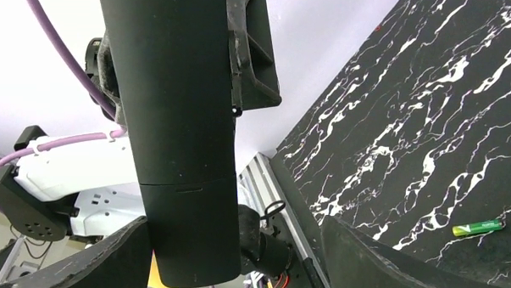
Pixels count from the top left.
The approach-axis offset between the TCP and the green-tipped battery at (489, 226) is 10cm.
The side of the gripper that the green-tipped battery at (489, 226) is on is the right.
